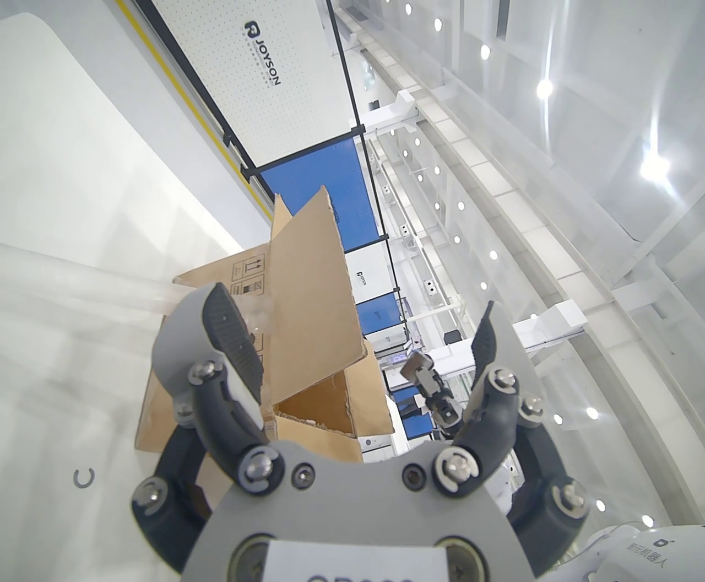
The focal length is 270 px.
Is it the spot at <632, 220> or the box at pixel <309, 309> that's farther from the camera?
The spot at <632, 220>.
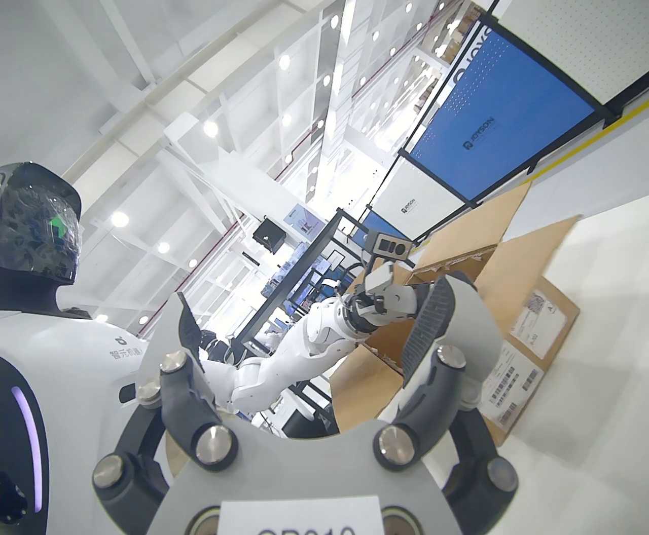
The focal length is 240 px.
Is it the box at pixel <532, 314> or the spot at <479, 156> that's farther from the camera?
The spot at <479, 156>.
